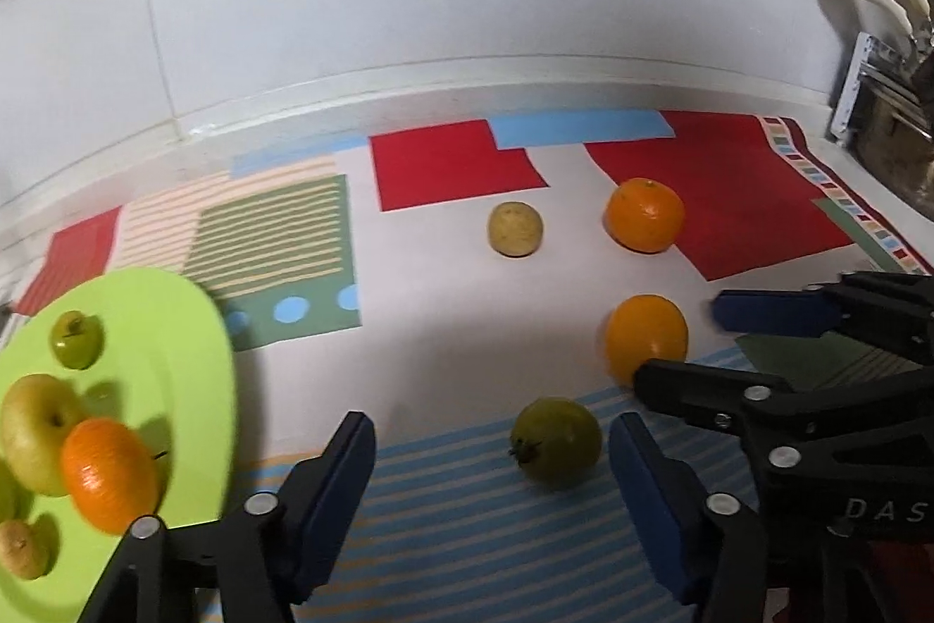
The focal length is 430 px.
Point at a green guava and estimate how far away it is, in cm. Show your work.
Location: (555, 440)
Opposite edges: (518, 466), (594, 416)
Size in the image = √((594 - 518)² + (466 - 416)²) = 91 px
Actual size ≈ 2.8 cm
Distance = focal length · actual size / size in the image = 430 · 2.8 / 91 = 13.2 cm
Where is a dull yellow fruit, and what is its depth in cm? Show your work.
Location: (515, 228)
Opposite edges: (487, 229), (544, 229)
Size in the image = 544 - 487 = 57 px
Actual size ≈ 2.8 cm
Distance = focal length · actual size / size in the image = 430 · 2.8 / 57 = 21.1 cm
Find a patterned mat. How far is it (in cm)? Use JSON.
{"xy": [469, 322], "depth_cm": 18.6}
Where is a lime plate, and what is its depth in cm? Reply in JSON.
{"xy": [173, 337], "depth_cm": 15.4}
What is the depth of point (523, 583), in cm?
11.1
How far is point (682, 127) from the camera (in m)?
0.326
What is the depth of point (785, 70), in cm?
36.3
